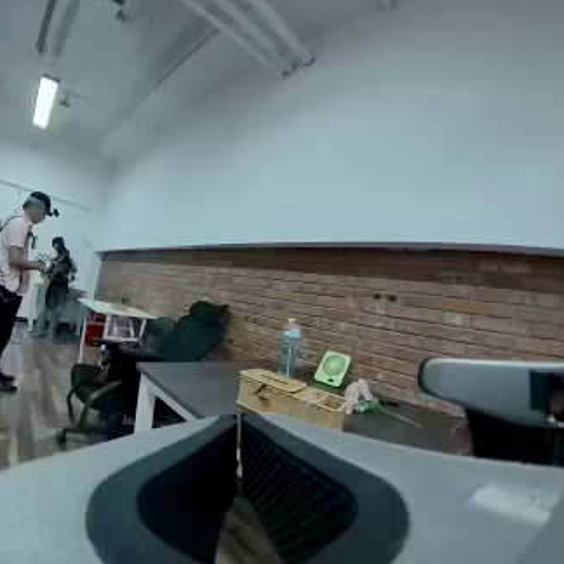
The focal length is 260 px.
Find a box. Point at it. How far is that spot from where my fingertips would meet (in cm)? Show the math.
Where the fingertips would meet: at (262, 405), depth ≈ 11.0 cm
Box: at (296, 394), depth ≈ 71.1 cm
Ahead = object depth - fingertip depth = 71.1 - 11.0 = 60.1 cm
Right of the fingertips ≈ 14.0 cm
Down from the fingertips ≈ 25.9 cm
Total distance = √(ahead² + right² + down²) = √(60.1² + 14.0² + 25.9²) = 66.9 cm
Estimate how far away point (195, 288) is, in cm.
218.9
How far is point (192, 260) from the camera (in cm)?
229.5
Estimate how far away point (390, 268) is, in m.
1.15
